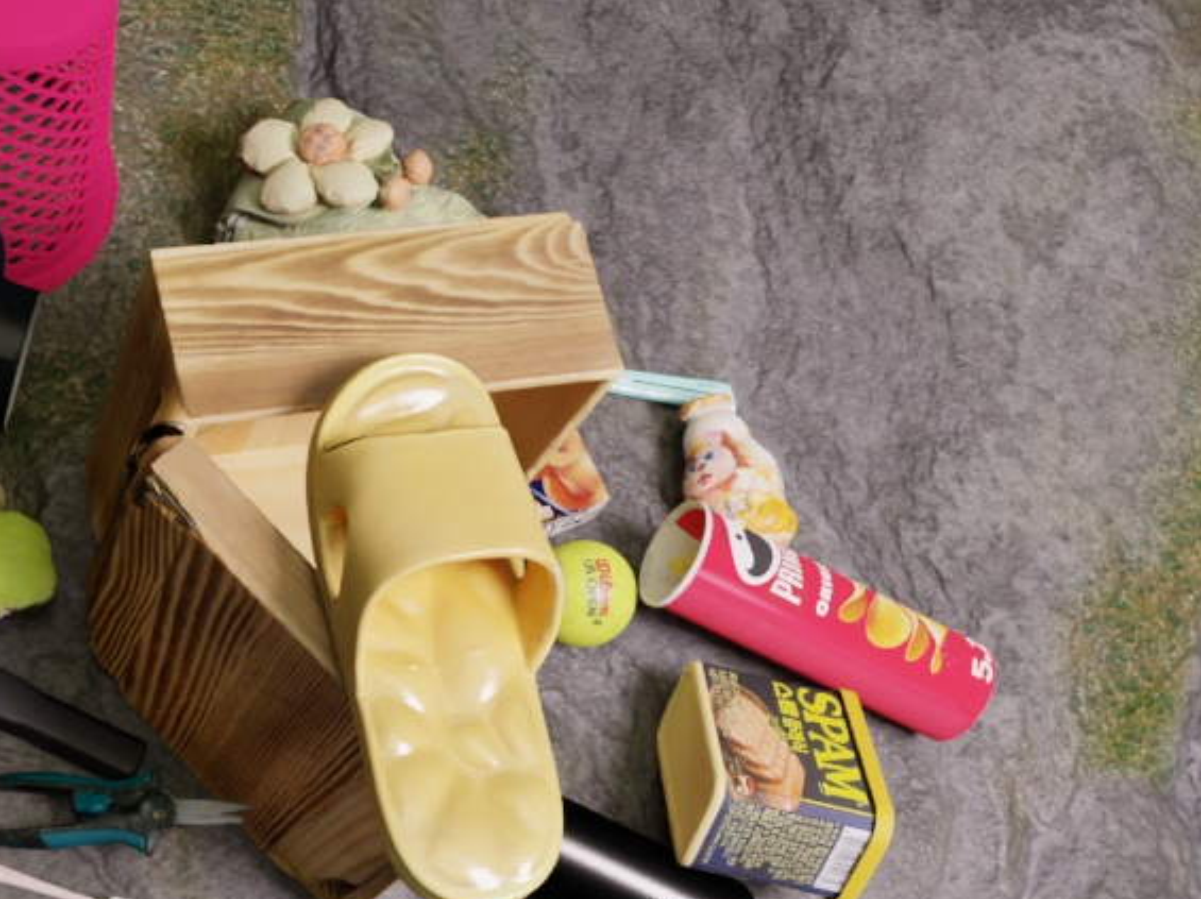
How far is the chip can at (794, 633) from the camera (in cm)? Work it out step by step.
Opposite edges: (650, 544), (987, 703)
Actual size across the view ≈ 22.9 cm
Apparent size = √((987 - 650)² + (703 - 544)²) = 373 px
Focal length ≈ 1950 px
Depth = focal length · actual size / apparent size = 1950 · 22.9 / 373 = 119.7 cm
